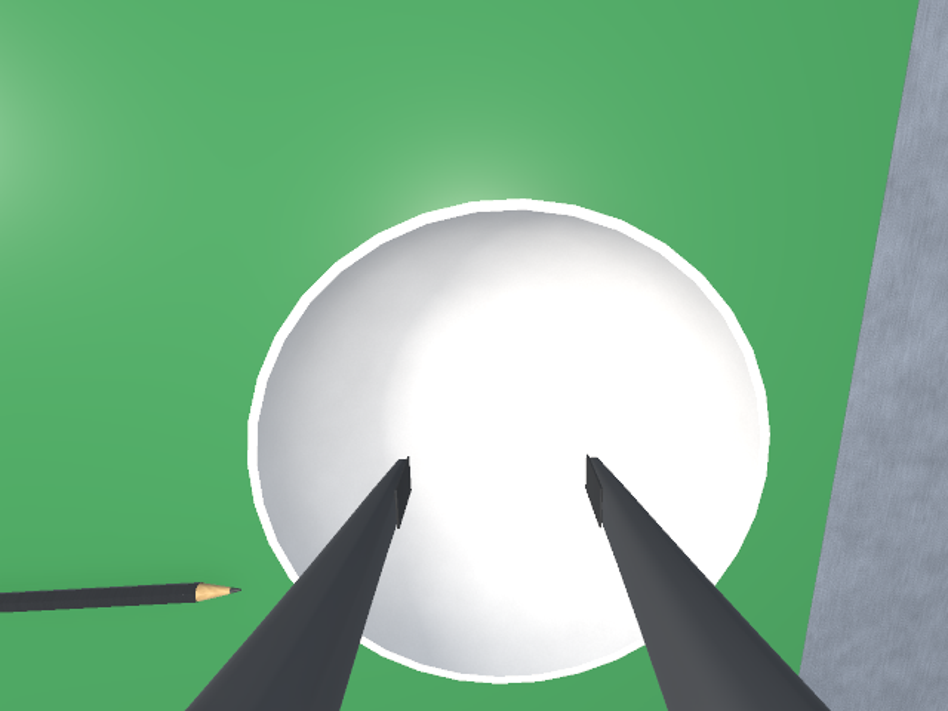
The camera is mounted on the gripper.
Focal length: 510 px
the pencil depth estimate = 9.2 inches
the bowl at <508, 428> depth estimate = 8.7 inches
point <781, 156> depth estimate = 7.9 inches
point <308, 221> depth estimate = 8.0 inches
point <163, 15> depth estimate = 7.4 inches
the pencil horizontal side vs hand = left
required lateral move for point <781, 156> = right
